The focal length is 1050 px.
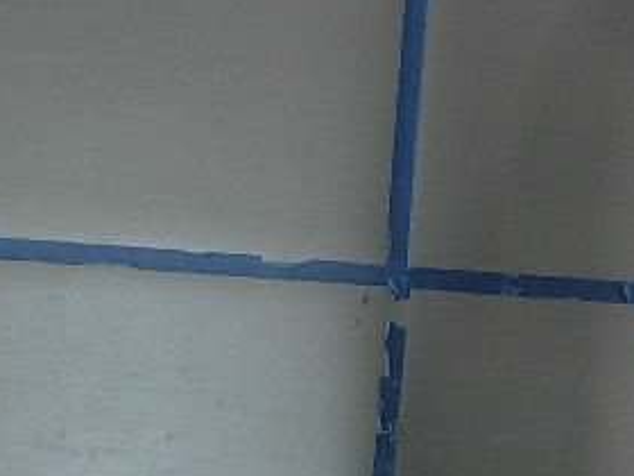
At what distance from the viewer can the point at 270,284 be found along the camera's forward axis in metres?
0.480

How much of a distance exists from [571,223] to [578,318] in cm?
4.4

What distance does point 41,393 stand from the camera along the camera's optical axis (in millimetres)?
484

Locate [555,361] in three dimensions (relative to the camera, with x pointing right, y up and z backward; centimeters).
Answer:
(11.0, -5.7, -48.0)

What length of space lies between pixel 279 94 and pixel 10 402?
0.622ft

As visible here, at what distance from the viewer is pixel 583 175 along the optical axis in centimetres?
47.6

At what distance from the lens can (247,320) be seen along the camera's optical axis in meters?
0.481

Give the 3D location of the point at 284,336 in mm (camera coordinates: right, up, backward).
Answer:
(-15, -46, -481)

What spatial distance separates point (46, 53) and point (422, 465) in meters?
0.254

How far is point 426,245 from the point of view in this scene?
47.8 cm

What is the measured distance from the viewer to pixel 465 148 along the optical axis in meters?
0.476

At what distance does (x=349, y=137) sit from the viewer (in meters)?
0.476

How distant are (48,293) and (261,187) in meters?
0.110

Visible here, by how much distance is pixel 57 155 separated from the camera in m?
0.479

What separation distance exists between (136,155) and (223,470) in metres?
0.151

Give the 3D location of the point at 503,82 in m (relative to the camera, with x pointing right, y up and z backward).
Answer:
(0.083, 0.068, -0.474)

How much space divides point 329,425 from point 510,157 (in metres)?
0.147

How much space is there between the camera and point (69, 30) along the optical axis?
47.6 centimetres
